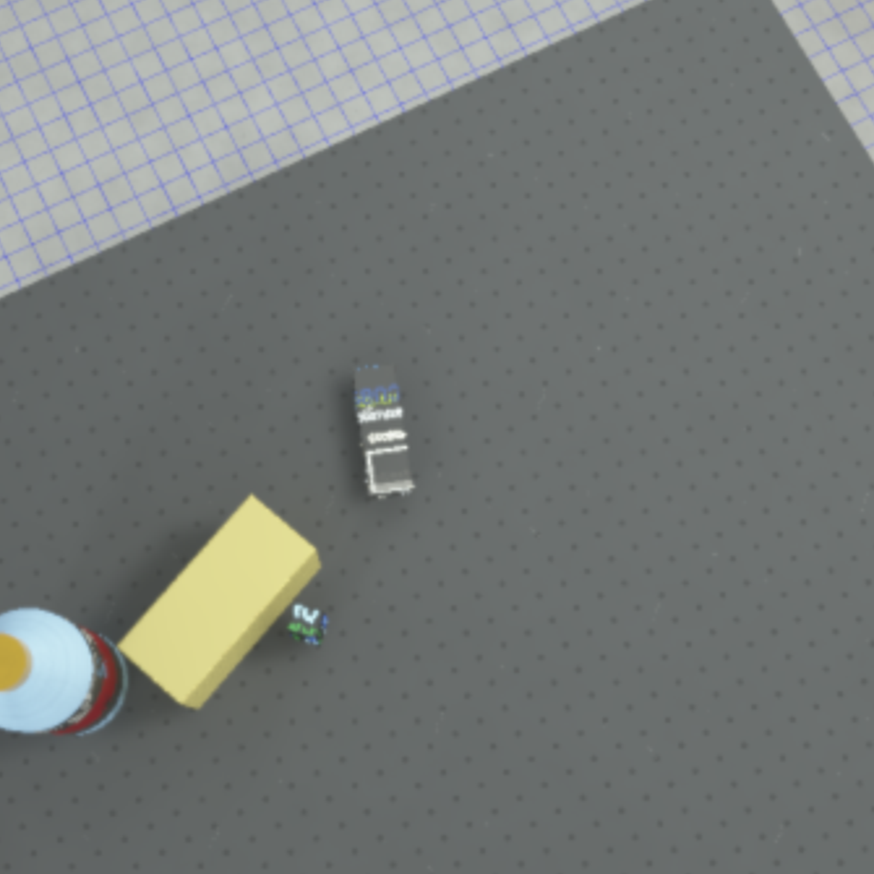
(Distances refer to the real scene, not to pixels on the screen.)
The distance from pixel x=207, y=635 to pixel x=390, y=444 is 17.6 cm.
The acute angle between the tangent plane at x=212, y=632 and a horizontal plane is 0°.
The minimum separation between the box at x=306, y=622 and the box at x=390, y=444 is 8.4 cm.
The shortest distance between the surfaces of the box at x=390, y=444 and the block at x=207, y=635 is 5.4 cm.
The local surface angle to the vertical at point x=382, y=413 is 90°.
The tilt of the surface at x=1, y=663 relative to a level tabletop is 0°.
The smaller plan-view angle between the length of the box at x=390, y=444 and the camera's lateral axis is 81°.
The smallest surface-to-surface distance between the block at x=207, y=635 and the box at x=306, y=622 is 1.0 cm.
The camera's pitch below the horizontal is 76°.
